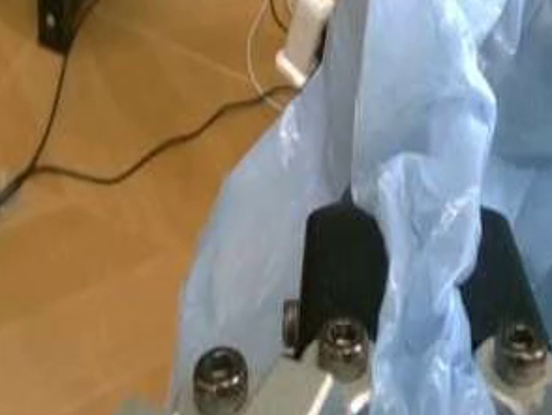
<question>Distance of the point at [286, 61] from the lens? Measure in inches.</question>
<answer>55.4 inches</answer>
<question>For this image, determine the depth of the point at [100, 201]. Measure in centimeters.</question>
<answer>112.8 centimeters</answer>
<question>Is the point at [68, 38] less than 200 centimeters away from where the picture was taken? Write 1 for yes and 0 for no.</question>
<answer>1</answer>
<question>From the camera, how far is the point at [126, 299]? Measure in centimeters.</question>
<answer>104.7 centimeters</answer>
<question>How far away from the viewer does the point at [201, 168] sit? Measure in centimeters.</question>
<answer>122.1 centimeters</answer>
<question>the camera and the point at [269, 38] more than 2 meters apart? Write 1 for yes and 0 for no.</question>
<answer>0</answer>
